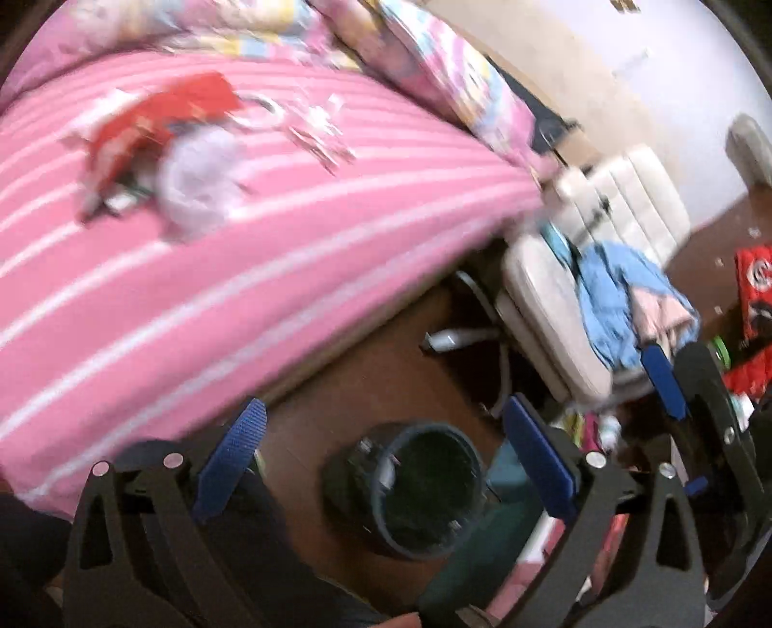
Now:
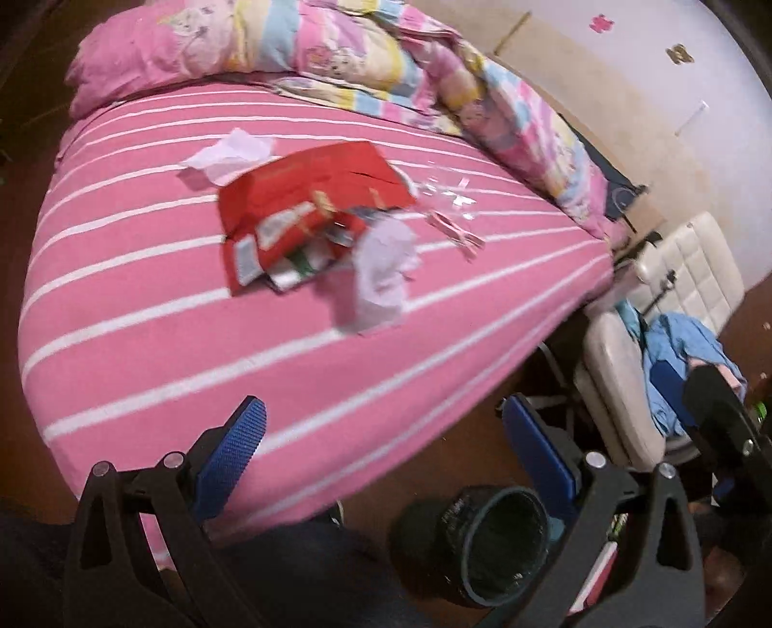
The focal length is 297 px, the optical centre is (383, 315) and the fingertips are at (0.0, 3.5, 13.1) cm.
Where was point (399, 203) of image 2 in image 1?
[222, 114]
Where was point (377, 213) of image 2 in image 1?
[197, 127]
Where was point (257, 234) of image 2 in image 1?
[97, 168]
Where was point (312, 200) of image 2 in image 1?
[133, 124]
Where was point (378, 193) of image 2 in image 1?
[195, 106]
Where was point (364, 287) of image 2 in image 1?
[170, 189]
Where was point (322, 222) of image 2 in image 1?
[139, 141]
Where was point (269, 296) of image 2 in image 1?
[109, 222]
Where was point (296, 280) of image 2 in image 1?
[132, 203]
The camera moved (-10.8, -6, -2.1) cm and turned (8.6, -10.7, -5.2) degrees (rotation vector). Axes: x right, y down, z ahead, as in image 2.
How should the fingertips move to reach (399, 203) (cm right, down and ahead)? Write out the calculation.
In image 1: (222, 114)
Lens distortion: too large to triangulate
Depth ≈ 26.2 cm
Right of the camera ≈ 1.5 cm
Down from the camera ≈ -10.4 cm
Offset = (right, down, depth) - fingertips = (1.5, -10.4, 26.2) - (0.0, 3.5, 13.1) = (1.5, -13.9, 13.1) cm
If I closed now, would that point be between the fingertips? no
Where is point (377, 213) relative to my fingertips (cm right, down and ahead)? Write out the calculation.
In image 1: (197, 127)
Lens distortion: too large to triangulate
Depth ≈ 25.0 cm
Right of the camera ≈ -0.5 cm
Down from the camera ≈ -8.9 cm
Offset = (right, down, depth) - fingertips = (-0.5, -8.9, 25.0) - (0.0, 3.5, 13.1) = (-0.5, -12.4, 11.9) cm
If I closed now, would that point be between the fingertips? no
